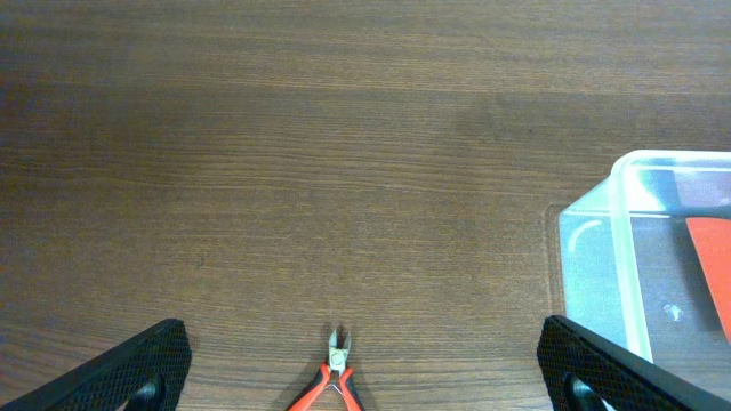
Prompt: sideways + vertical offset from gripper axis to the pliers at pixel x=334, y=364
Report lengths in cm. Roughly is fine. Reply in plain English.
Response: The alignment correction needed for the pliers at pixel x=334, y=364 in the gripper's frame is 2 cm to the left and 16 cm down.

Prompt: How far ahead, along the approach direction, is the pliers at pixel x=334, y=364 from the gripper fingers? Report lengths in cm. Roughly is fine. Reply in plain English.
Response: Measured along the approach axis, the fingertips are short of the pliers at pixel x=334, y=364 by 13 cm.

